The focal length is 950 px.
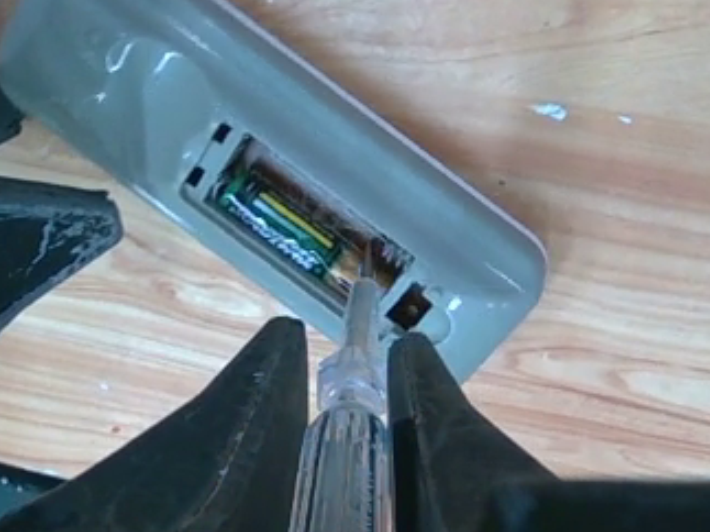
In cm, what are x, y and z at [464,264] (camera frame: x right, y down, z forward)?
(2.4, 0.0, 20.3)

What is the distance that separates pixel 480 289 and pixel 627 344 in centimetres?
4.2

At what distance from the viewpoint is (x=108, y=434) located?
0.281 m

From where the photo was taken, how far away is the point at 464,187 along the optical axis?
0.685 feet

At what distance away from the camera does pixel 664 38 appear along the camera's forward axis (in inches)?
7.39

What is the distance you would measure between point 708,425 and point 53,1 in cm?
17.9

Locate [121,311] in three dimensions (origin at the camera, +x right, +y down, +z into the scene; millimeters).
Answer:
(-63, 12, 259)

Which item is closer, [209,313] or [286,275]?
[286,275]

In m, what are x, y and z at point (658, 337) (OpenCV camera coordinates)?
(0.070, 0.016, 0.216)

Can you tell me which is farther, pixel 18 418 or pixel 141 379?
pixel 18 418

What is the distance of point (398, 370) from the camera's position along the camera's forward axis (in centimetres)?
11.9

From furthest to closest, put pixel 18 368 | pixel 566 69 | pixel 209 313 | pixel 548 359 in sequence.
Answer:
pixel 18 368, pixel 209 313, pixel 548 359, pixel 566 69

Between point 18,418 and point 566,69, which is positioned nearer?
point 566,69

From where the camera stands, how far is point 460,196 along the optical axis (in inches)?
8.07

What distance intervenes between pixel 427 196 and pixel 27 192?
8.2 centimetres

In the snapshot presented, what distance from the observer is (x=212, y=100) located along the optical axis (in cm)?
20.3

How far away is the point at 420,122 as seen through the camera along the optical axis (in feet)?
0.692

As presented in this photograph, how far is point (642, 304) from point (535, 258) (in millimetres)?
28

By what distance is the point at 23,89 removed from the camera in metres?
0.221

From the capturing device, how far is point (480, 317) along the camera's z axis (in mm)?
207

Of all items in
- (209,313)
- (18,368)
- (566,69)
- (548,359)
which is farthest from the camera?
(18,368)

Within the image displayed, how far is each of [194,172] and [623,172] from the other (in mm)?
94

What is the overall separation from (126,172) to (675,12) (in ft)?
0.411
